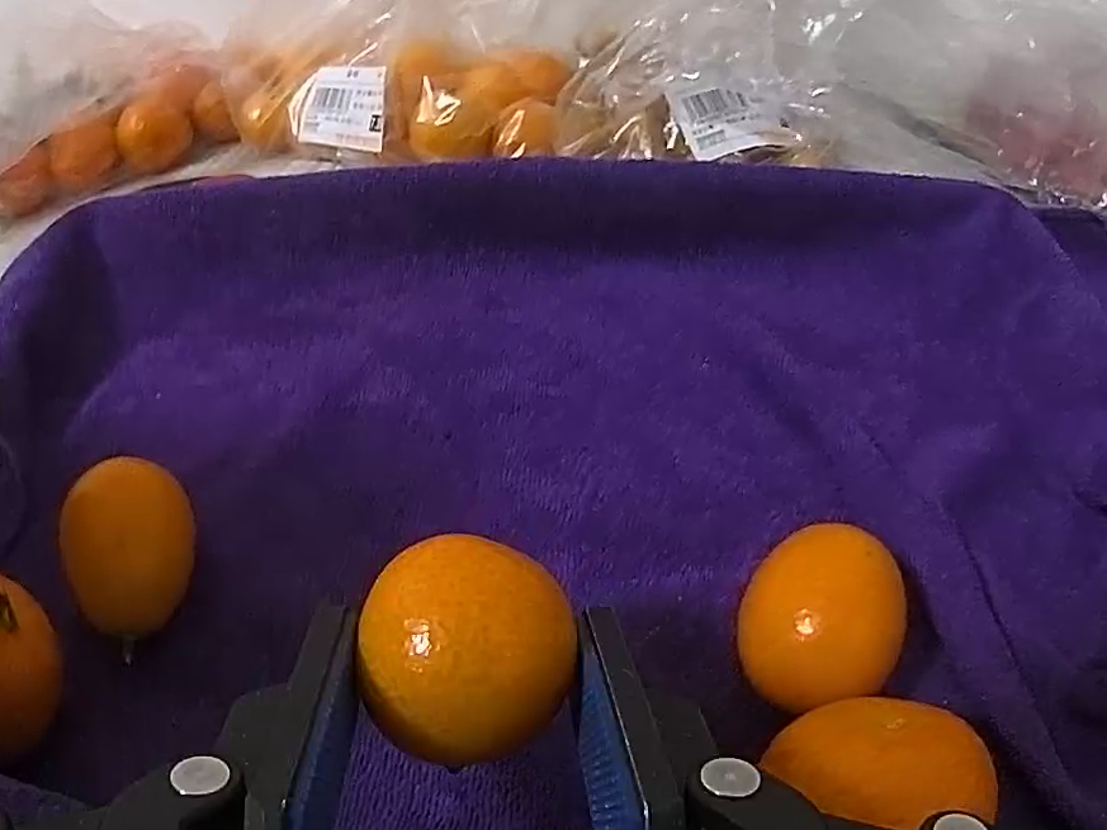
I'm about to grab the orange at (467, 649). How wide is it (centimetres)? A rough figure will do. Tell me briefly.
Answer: To fit around the orange at (467, 649), the fingers should spread 3 cm.
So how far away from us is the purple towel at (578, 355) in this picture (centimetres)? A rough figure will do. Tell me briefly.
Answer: In camera coordinates, the purple towel at (578, 355) has a depth of 21 cm.
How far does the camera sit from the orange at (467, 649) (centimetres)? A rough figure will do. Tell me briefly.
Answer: From where the picture was taken, the orange at (467, 649) is about 10 cm away.
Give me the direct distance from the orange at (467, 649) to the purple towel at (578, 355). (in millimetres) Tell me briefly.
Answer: The straight-line distance between the orange at (467, 649) and the purple towel at (578, 355) is 125 mm.
